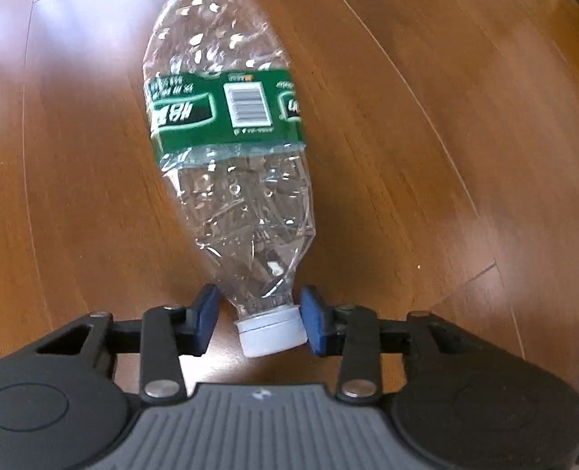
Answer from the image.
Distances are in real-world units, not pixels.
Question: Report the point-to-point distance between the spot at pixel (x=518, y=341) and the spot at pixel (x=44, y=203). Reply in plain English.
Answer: approx 0.369 m

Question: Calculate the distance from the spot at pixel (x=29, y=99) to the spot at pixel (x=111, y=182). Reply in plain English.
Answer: About 0.130 m apart.

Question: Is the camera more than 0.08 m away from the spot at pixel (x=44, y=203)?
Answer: Yes.

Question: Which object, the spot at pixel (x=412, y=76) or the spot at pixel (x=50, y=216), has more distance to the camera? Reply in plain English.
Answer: The farther one is the spot at pixel (x=412, y=76).

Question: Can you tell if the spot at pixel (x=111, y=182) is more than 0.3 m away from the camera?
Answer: No.

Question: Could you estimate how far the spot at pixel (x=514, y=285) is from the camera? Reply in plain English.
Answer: 0.217 m or so.

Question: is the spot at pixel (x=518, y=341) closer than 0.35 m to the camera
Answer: Yes.

